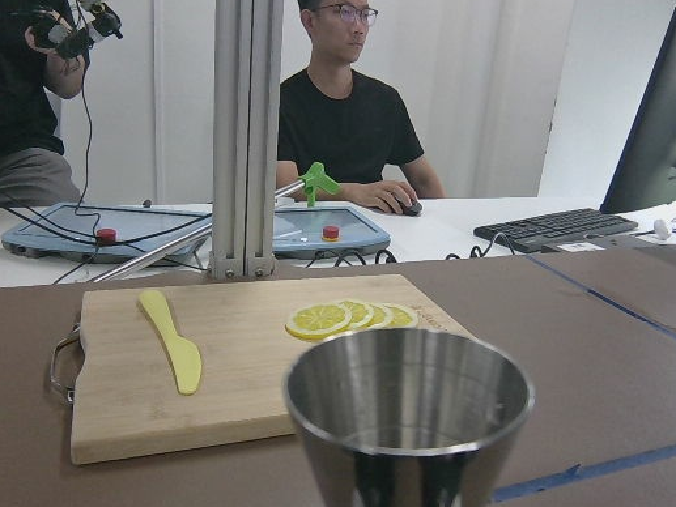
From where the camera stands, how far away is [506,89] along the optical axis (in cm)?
253.2

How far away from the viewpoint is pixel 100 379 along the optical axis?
1.411 feet

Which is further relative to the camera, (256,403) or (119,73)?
(119,73)

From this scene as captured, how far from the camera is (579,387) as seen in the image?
508 mm

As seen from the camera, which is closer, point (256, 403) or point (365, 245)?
point (256, 403)

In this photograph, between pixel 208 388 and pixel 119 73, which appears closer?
pixel 208 388

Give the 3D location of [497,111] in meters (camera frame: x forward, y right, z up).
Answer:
(2.586, 0.680, 0.605)

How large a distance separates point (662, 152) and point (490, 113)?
1.687 metres

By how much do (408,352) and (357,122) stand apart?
1.658 metres

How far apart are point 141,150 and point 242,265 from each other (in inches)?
76.94

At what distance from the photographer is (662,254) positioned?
35.64 inches

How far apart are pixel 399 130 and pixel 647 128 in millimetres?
961

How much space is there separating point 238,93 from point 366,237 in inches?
21.35

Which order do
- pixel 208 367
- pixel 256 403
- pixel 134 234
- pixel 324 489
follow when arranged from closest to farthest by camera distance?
pixel 324 489
pixel 256 403
pixel 208 367
pixel 134 234

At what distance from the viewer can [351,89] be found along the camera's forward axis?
1.761m

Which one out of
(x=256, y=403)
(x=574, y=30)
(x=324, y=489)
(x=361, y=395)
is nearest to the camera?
(x=324, y=489)

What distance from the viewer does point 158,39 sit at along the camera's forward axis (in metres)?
2.334

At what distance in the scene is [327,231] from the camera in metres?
1.064

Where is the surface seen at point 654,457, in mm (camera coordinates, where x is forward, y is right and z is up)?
(420, 223, -144)

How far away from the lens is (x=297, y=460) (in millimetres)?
391

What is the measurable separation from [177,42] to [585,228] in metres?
1.728

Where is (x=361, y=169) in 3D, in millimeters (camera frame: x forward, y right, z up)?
(1786, 69, 247)

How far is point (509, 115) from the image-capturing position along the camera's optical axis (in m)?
2.527
